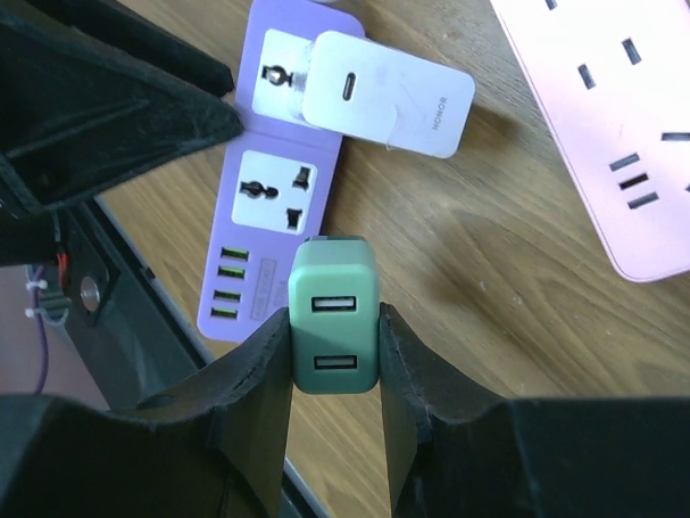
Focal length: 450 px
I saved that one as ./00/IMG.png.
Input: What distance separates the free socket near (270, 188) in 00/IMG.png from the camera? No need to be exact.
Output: 21 cm
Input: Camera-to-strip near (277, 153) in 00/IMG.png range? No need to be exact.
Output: 20 cm
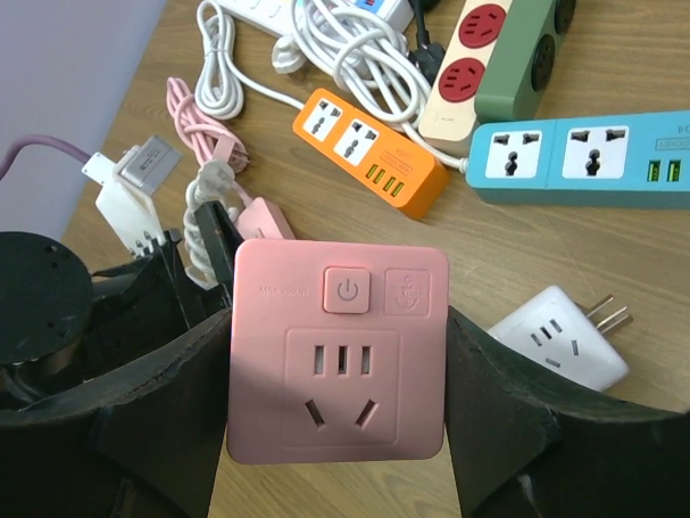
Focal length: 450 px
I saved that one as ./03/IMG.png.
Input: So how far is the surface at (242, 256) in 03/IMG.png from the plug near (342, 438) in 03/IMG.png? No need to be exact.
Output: 5 cm
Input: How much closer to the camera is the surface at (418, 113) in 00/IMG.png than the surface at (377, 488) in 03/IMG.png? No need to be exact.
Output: 18 cm
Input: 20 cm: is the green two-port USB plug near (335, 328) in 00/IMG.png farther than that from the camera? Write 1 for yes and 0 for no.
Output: 0
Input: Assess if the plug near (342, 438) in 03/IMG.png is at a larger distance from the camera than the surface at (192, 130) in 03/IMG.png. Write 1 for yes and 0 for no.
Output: 0
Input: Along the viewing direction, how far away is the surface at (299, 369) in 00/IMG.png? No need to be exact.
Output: 9 cm
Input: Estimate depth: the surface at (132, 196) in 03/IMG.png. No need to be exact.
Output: 28 cm
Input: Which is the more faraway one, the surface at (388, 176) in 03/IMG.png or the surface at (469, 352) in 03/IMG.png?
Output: The surface at (388, 176) in 03/IMG.png
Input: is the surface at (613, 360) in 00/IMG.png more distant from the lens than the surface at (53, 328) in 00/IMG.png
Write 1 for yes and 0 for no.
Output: 0
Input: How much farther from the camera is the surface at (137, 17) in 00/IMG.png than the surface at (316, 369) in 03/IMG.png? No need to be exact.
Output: 7 cm
